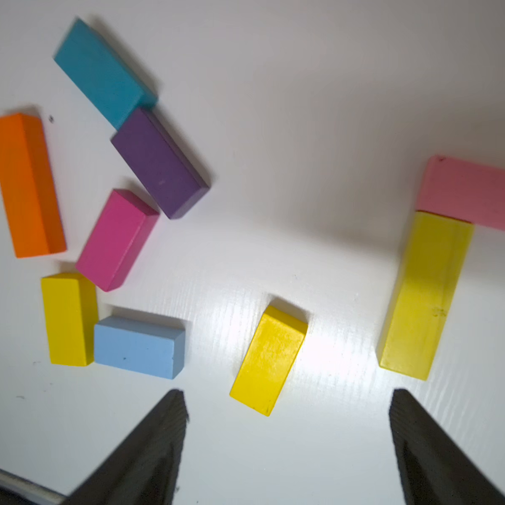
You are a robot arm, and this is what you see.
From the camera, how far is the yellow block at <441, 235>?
around 15.8 centimetres
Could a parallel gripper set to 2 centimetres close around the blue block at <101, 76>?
no
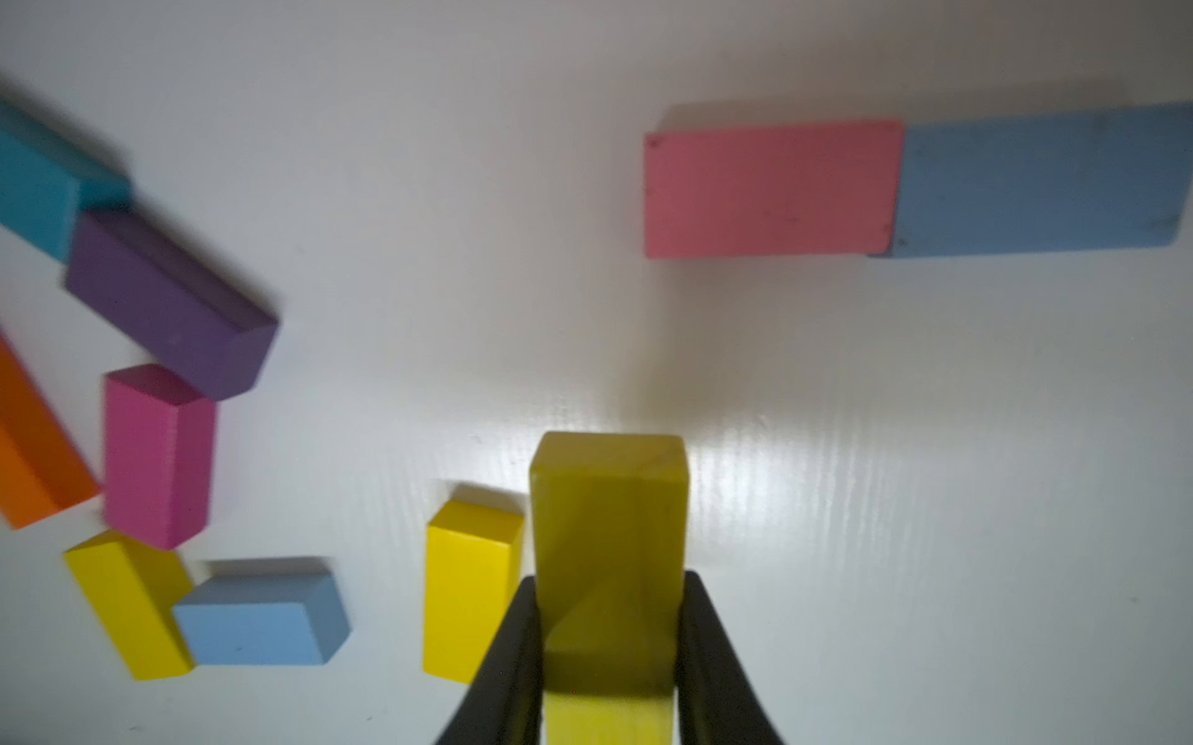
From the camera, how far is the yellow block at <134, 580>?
around 16.3 centimetres
